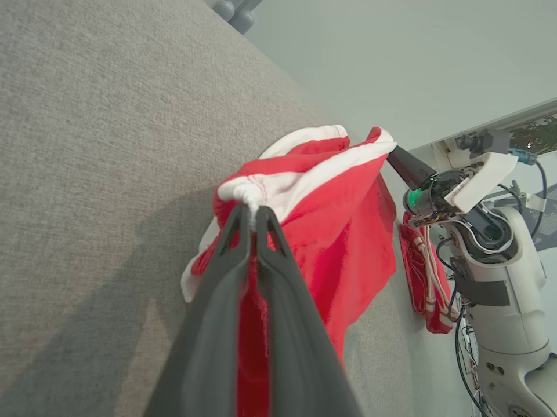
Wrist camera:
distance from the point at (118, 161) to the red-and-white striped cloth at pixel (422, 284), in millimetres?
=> 416 millimetres
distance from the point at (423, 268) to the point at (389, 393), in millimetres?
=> 179 millimetres
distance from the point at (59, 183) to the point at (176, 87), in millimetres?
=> 93 millimetres
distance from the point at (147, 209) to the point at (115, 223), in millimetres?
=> 17 millimetres
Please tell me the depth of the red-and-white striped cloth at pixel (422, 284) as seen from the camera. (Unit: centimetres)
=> About 41.3 centimetres.
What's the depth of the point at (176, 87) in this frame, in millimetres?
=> It's roughly 163 millimetres from the lens.
